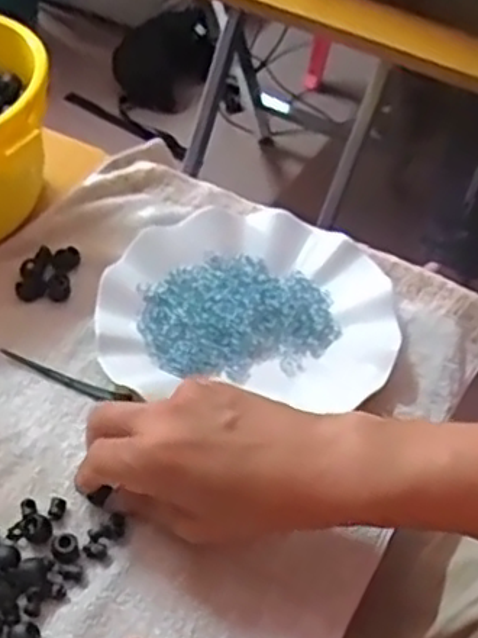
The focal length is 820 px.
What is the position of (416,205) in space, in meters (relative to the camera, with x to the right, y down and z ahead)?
(0.318, -0.196, 1.573)

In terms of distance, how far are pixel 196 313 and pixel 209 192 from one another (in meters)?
0.130

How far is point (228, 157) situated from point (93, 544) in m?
1.199

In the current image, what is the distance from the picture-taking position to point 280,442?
1.271ft

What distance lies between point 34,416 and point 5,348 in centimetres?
5.5

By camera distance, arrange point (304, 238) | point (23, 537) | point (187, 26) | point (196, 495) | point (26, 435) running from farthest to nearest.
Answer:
1. point (187, 26)
2. point (304, 238)
3. point (26, 435)
4. point (23, 537)
5. point (196, 495)

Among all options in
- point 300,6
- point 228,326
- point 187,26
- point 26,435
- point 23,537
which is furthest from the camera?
point 187,26

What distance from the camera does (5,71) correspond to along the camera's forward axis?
0.580 meters

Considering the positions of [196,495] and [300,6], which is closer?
[196,495]

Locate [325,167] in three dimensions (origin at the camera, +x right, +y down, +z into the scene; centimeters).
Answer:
(15.0, -26.0, 154.5)

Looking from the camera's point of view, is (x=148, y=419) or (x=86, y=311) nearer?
(x=148, y=419)

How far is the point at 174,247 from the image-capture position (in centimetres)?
55.4

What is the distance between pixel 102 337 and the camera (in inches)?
19.48

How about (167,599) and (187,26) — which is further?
(187,26)

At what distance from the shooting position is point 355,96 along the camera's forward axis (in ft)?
4.759

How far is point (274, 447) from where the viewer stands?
1.266 feet

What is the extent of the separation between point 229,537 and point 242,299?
0.602ft

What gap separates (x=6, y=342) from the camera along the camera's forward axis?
0.512 metres

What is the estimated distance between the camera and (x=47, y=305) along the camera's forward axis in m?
0.536

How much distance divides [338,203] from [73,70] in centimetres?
55.2

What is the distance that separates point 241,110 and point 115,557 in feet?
3.827

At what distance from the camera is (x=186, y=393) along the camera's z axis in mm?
396

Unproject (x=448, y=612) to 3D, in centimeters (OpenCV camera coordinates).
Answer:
(12.4, 17.3, 47.2)
